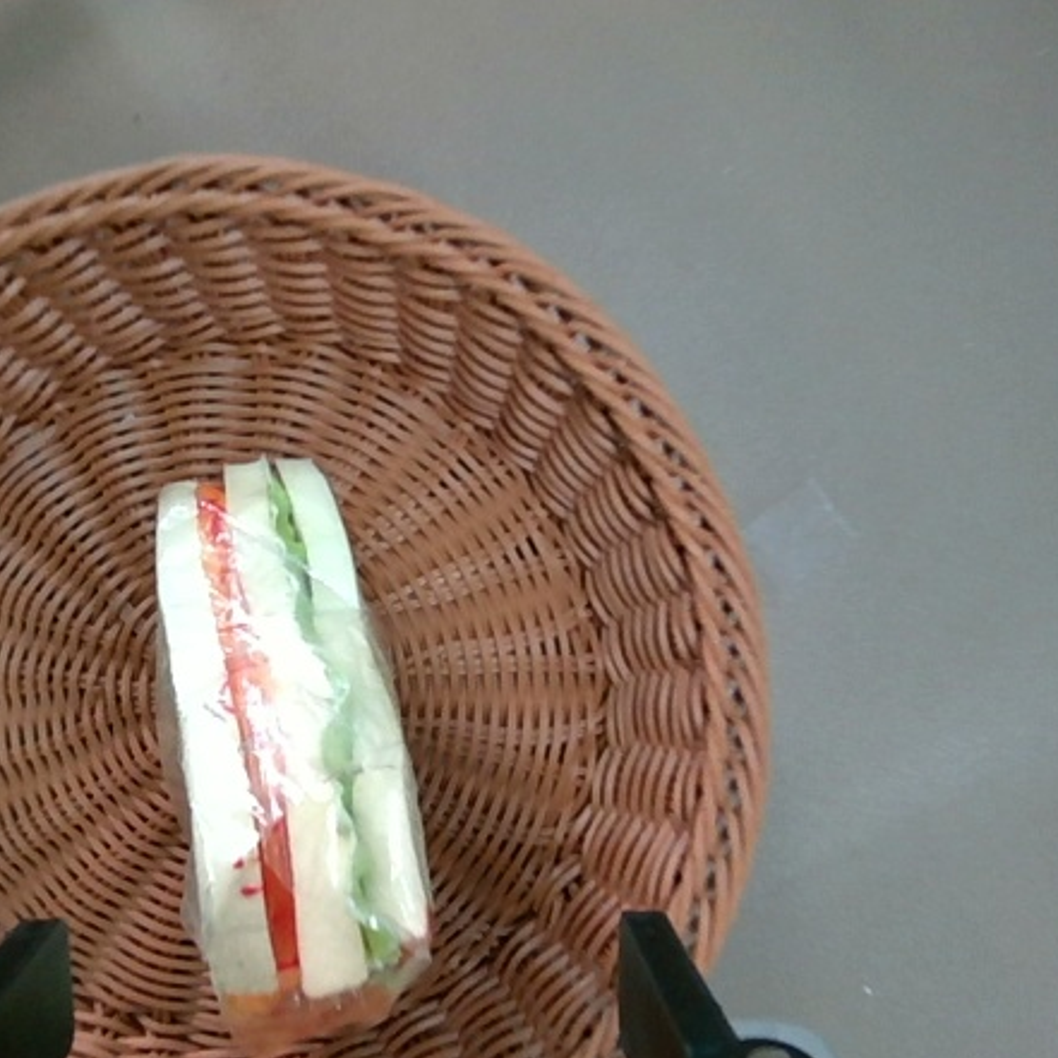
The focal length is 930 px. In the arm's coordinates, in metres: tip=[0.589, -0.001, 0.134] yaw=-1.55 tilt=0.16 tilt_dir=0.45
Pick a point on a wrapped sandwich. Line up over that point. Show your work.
Wrapped sandwich: pixel (289, 744)
Spot straight below the gripper: (354, 846)
Gap right in the picture ≈ -0.015 m
Gap up in the picture ≈ 0.019 m
Picture right, in the arm's axes = (cos(yaw), sin(yaw)) = (cos(-1.55), sin(-1.55)) = (0.021, -1.000)
Picture up, in the arm's axes = (-sin(yaw), cos(yaw)) = (1.000, 0.021)
Move = gap right × picture right + gap up × picture up = -0.015 × (0.021, -1.000) + 0.019 × (1.000, 0.021) = (0.019, 0.015) m
Goal = tip + move = (0.589, -0.001) + (0.019, 0.015) = (0.608, 0.014) m
Length of the move = √(0.019² + 0.015²) = 0.024 m
Lined up already (within 0.02 m)? 0.024 ≥ 0.02, so no
